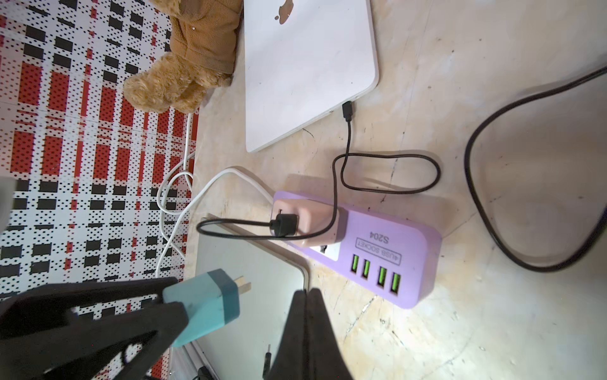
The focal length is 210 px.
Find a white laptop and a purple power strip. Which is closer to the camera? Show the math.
White laptop: at (310, 57), depth: about 23.4 cm
Purple power strip: at (399, 246), depth: about 13.8 cm
Depths: 13.8 < 23.4
Closer: purple power strip
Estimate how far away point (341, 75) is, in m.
0.20
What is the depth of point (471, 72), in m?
0.14
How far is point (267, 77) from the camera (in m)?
0.29
